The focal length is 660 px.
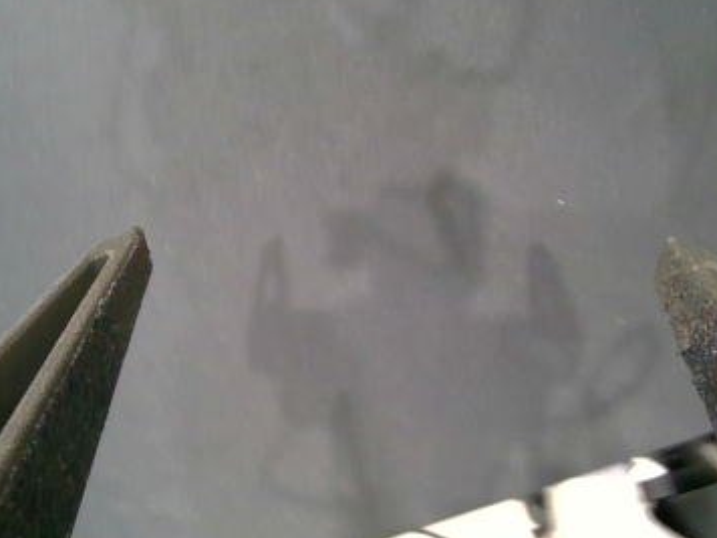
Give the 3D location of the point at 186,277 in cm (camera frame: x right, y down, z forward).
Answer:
(-7.2, 0.3, 27.3)

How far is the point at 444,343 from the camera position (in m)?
0.273

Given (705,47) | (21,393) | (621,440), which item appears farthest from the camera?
(621,440)

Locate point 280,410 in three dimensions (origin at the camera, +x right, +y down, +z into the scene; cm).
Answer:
(-3.3, 6.1, 28.0)

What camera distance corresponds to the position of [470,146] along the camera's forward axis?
0.853 feet

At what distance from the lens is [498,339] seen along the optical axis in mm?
271

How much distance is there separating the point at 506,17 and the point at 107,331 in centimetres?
20.7

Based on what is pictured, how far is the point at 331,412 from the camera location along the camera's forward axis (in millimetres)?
279

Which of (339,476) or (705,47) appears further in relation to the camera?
(339,476)

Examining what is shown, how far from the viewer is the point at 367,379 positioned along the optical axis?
0.277 m

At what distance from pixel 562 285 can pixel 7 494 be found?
231 millimetres

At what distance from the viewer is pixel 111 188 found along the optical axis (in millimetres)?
269

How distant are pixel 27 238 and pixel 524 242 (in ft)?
0.680

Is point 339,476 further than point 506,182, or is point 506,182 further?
point 339,476

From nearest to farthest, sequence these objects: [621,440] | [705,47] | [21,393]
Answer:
[21,393], [705,47], [621,440]

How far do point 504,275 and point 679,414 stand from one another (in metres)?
0.094

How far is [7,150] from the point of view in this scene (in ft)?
0.879

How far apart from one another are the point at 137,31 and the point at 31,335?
20.1cm

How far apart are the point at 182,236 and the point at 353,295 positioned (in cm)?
7.5

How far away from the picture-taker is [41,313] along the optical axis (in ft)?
0.313

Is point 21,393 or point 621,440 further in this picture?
point 621,440

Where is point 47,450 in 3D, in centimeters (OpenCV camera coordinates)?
(-3.9, 2.3, 8.1)

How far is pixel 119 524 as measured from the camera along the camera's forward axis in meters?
0.292
